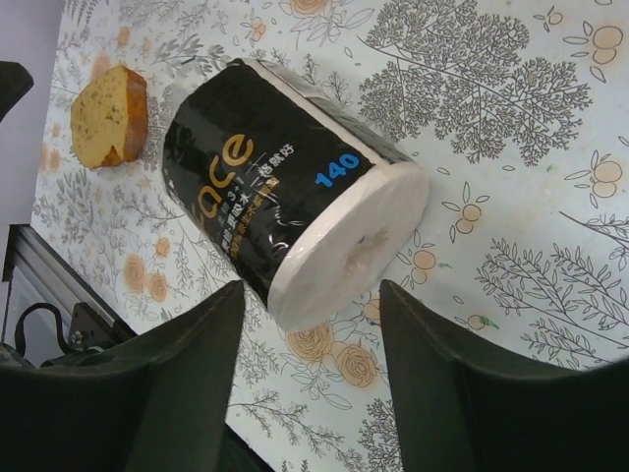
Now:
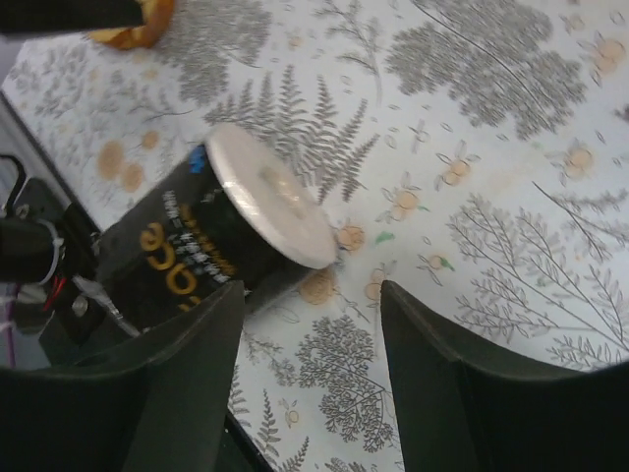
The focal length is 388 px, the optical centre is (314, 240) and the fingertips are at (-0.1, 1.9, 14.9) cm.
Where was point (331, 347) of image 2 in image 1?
[392, 430]
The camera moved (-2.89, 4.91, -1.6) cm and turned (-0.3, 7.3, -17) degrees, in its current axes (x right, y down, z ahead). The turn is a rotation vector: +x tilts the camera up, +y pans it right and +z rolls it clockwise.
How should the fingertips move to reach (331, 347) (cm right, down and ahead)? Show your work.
In image 1: (392, 430)
Lens distortion: small
Without the rotation = (392, 430) rotated by (0.3, -7.3, 17) degrees = (285, 433)
Shift in y = 433 − 347 = 86 px
Pixels from centre = 433 − 240 = 193 px
Depth = (focal length × move down − pixels from centre × move ahead) / shift = (388 × 4.91 − 193 × (-1.6)) / 86 = (1905.08 − (-308.8)) / 86 = 2213.88 / 86 = 25.7 cm
Right of the camera = (x − centre x) × depth / focal length = (331 − 314) × 25.7 / 388 = 1.1 cm
Down from the camera = (y − centre y) × depth / focal length = (347 − 240) × 25.7 / 388 = 7.1 cm
From the fingertips = (right, down, depth) − fingertips = (1.1, 7.1, 25.7) − (-0.1, 1.9, 14.9) = (1.2, 5.2, 10.8) cm
Would the fingertips close on that exact spot? no
